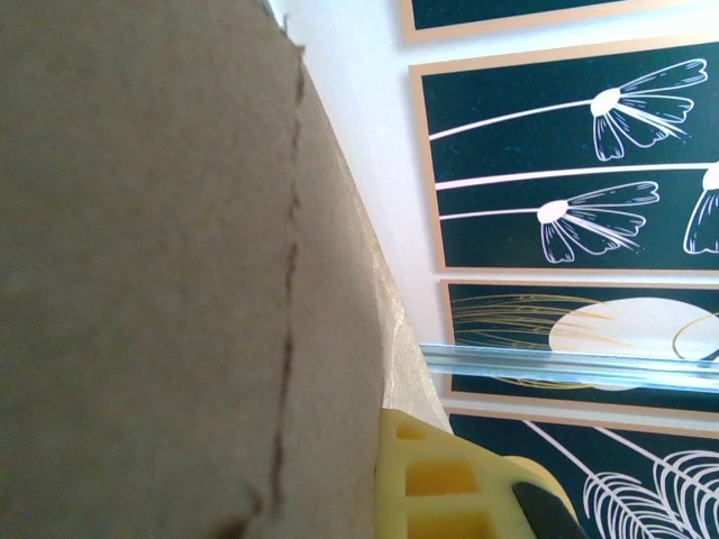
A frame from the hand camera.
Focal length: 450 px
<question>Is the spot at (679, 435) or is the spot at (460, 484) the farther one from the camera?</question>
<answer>spot at (679, 435)</answer>
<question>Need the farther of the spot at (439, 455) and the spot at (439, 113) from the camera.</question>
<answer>spot at (439, 113)</answer>
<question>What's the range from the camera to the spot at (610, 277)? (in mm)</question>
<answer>608</answer>
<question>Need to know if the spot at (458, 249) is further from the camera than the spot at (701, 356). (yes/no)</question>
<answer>No</answer>
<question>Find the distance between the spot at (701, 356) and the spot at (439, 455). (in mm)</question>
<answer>871</answer>
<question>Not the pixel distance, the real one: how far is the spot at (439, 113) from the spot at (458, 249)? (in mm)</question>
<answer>220</answer>
